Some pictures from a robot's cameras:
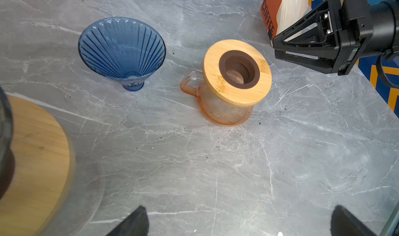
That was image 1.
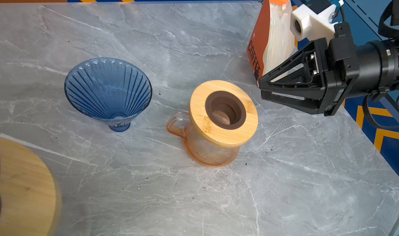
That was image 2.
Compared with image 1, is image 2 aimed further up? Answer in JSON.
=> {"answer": "yes"}
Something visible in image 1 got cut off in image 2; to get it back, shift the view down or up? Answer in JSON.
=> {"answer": "down"}
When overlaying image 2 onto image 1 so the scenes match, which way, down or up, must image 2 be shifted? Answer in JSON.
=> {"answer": "up"}
